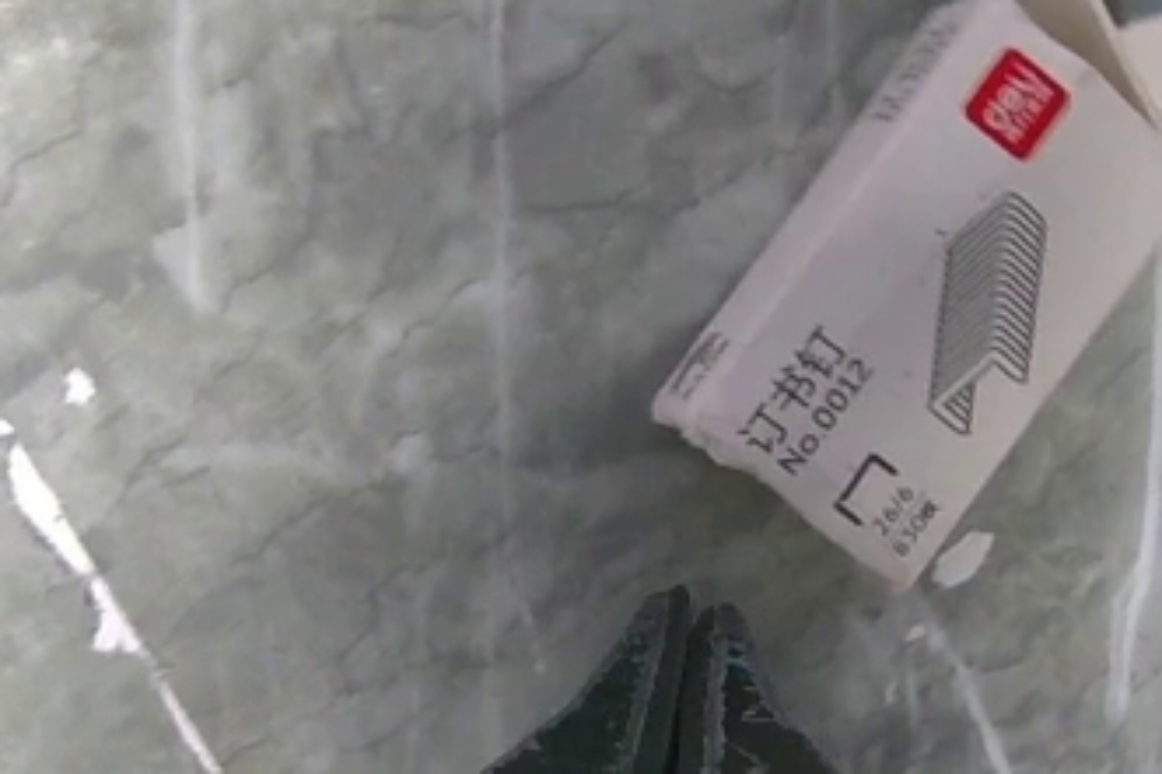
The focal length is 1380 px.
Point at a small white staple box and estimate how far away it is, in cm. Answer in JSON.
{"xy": [992, 197], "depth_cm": 13.4}
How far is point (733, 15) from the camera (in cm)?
14.0
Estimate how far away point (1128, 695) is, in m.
0.175
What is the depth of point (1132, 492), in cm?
16.8
